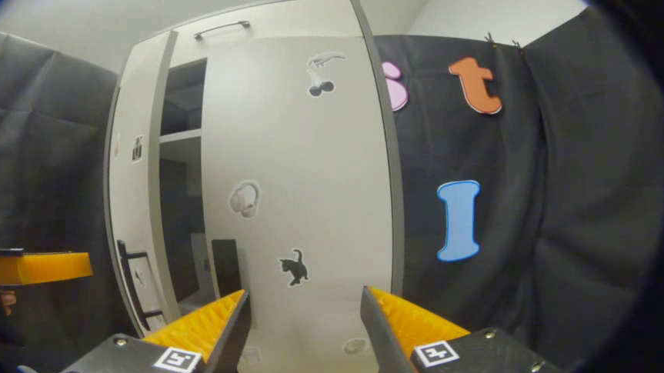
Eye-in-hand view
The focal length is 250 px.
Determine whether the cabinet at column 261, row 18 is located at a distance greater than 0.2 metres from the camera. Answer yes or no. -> yes
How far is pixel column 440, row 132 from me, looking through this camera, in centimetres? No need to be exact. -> That's 77 centimetres.
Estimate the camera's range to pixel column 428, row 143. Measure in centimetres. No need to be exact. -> It's about 78 centimetres away.
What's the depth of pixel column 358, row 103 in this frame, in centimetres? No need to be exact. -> The camera is 33 centimetres from pixel column 358, row 103.
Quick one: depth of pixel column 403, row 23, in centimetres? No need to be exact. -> I'd say 184 centimetres.
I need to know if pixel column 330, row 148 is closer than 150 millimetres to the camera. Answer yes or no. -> no
